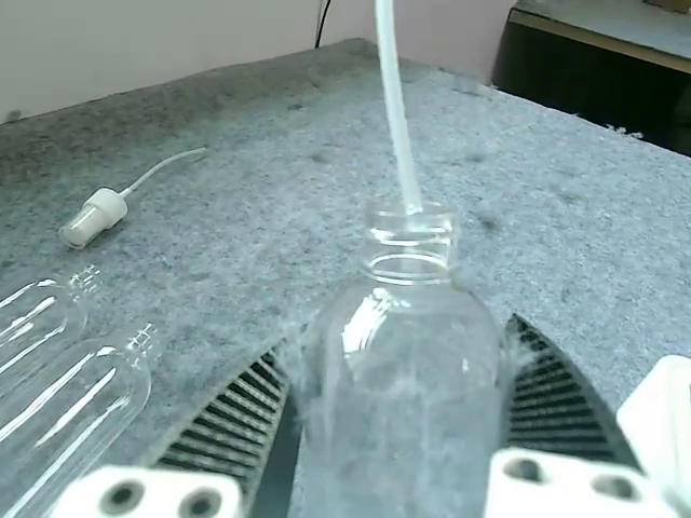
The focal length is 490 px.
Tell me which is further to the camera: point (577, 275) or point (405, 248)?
point (577, 275)

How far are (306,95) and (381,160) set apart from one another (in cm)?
14.9

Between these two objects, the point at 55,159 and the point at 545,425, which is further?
the point at 55,159

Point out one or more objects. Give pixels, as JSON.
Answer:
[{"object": "dip tube", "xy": [395, 107]}, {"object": "clear bottle", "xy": [400, 367]}]

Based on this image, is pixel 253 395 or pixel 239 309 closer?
pixel 253 395

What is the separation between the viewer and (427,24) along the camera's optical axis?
2.716 feet

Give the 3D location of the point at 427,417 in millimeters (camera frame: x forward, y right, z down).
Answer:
(105, 18, 34)

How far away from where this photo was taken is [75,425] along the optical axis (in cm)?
21.6

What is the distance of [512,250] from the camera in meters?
0.350

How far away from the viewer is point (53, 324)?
25.7 centimetres

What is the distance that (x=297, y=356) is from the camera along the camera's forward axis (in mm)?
117

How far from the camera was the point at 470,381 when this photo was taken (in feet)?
0.349

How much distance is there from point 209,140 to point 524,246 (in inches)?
10.87

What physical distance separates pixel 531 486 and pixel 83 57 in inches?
19.75

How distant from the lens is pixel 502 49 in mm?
1101

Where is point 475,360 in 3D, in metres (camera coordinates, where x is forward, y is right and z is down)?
(0.108, 0.029, 0.023)

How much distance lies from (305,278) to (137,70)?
32.5 centimetres

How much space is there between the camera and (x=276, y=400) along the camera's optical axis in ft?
0.345
